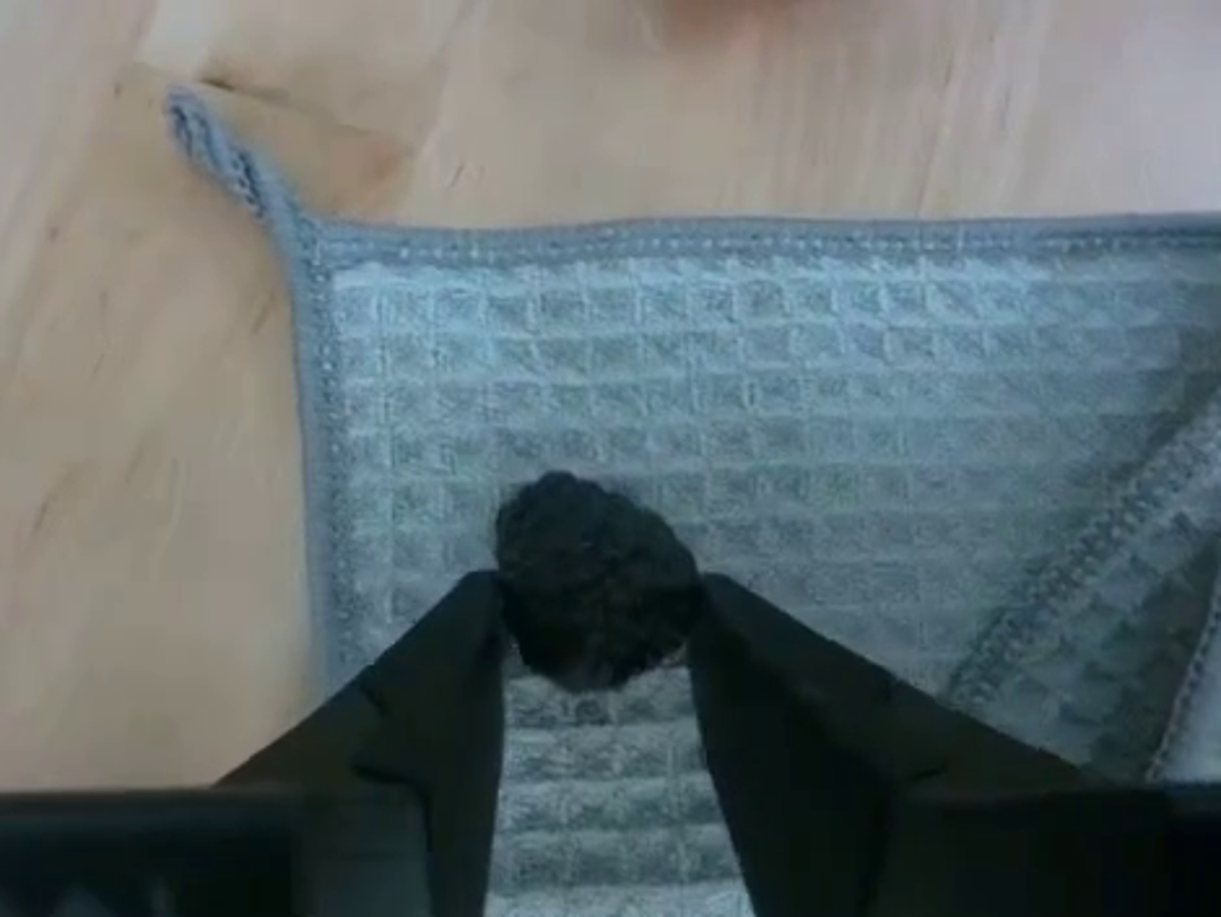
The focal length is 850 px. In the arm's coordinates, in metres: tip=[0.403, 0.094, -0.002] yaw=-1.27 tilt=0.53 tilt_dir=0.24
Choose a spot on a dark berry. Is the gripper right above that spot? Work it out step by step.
Dark berry: at (593, 577)
Spot straight below the gripper: (619, 605)
Gap right in the picture ≈ -0.005 m
Gap up in the picture ≈ 0.004 m
Picture right, in the arm's axes = (cos(yaw), sin(yaw)) = (cos(-1.27), sin(-1.27)) = (0.296, -0.955)
Picture up, in the arm's axes = (-sin(yaw), cos(yaw)) = (0.955, 0.296)
Move = gap right × picture right + gap up × picture up = -0.005 × (0.296, -0.955) + 0.004 × (0.955, 0.296) = (0.002, 0.006) m
Target = tip + move = (0.403, 0.094) + (0.002, 0.006) = (0.405, 0.100) m
Length of the move = √(0.002² + 0.006²) = 0.006 m
Lined up (within 0.02 m)? 0.006 < 0.02, so yes
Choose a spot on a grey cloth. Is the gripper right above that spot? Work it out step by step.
Grey cloth: at (881, 419)
Spot straight below the gripper: (619, 605)
Gap right in the picture ≈ 0.036 m
Gap up in the picture ≈ 0.025 m
Picture right, in the arm's axes = (cos(yaw), sin(yaw)) = (cos(-1.27), sin(-1.27)) = (0.296, -0.955)
Picture up, in the arm's axes = (-sin(yaw), cos(yaw)) = (0.955, 0.296)
Move = gap right × picture right + gap up × picture up = 0.036 × (0.296, -0.955) + 0.025 × (0.955, 0.296) = (0.035, -0.027) m
Target = tip + move = (0.403, 0.094) + (0.035, -0.027) = (0.438, 0.067) m
Length of the move = √(0.035² + (-0.027)²) = 0.044 m
Lined up (within 0.02 m)? 0.044 ≥ 0.02, so no
